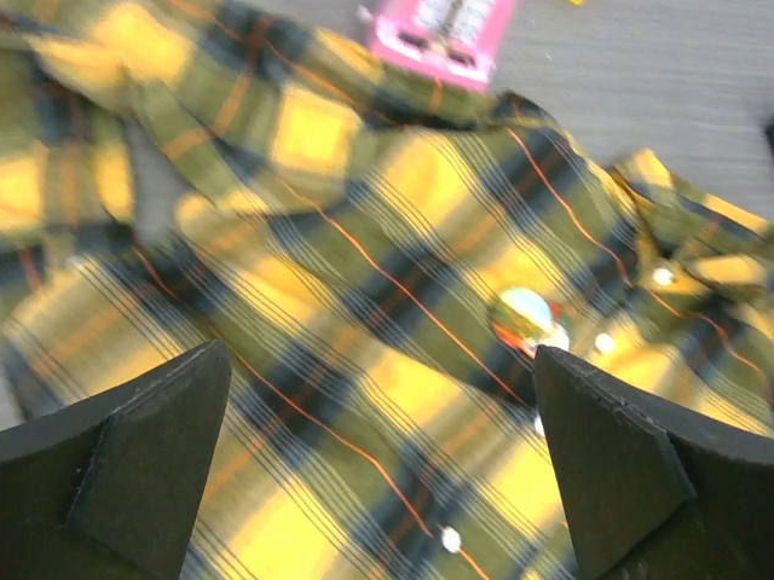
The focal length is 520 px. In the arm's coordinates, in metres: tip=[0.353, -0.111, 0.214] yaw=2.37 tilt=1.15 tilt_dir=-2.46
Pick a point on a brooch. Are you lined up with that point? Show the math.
Brooch: at (525, 317)
Going straight down, the gripper lands at: (309, 396)
Error right in the image ~ 0.151 m
Error up in the image ~ 0.058 m
Image right, in the arm's axes = (cos(yaw), sin(yaw)) = (cos(2.37), sin(2.37)) = (-0.717, 0.697)
Image up, in the arm's axes = (-sin(yaw), cos(yaw)) = (-0.697, -0.717)
Move = error right * image right + error up * image up = 0.151 * (-0.717, 0.697) + 0.058 * (-0.697, -0.717) = (-0.149, 0.064) m
New position = tip + move = (0.353, -0.111) + (-0.149, 0.064) = (0.204, -0.047) m
Distance to move = sqrt((-0.149)**2 + 0.064**2) = 0.162 m
Lined up (within 0.02 m)? 0.162 >= 0.02, so no
